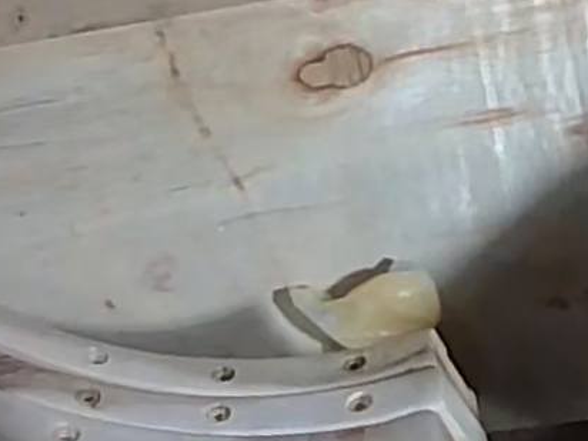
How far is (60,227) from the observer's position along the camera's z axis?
1.607 ft

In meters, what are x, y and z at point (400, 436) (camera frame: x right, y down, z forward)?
(0.036, 0.074, 0.318)

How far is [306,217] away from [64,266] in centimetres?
13.2

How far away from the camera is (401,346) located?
352 mm

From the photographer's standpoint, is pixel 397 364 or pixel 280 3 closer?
pixel 397 364

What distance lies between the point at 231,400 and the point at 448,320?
0.161 m

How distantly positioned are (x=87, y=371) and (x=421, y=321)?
17.4cm

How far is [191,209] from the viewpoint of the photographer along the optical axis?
492 mm

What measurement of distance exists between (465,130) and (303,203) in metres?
0.092

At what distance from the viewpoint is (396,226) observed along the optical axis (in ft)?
1.597

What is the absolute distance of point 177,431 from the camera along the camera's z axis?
13.29 inches

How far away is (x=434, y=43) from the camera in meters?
0.500

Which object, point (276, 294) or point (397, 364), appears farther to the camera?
point (276, 294)

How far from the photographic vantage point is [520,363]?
478mm

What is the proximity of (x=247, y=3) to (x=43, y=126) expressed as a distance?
129 millimetres

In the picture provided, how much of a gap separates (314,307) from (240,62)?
0.138 meters

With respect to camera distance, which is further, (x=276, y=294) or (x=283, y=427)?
(x=276, y=294)

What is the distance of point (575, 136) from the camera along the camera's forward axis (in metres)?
0.491

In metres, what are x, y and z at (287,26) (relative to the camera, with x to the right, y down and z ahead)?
(-0.004, -0.103, 0.498)

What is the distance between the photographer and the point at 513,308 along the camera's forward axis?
0.481 m

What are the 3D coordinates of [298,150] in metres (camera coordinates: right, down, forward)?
(0.002, -0.037, 0.494)
